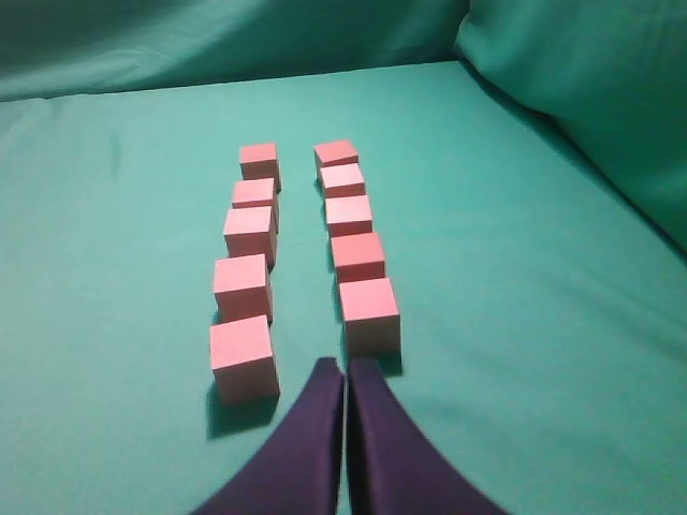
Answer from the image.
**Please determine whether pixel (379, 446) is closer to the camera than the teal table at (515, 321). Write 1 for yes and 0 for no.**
1

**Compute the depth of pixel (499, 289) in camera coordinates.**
31.8 centimetres

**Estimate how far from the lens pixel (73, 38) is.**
62.4 centimetres

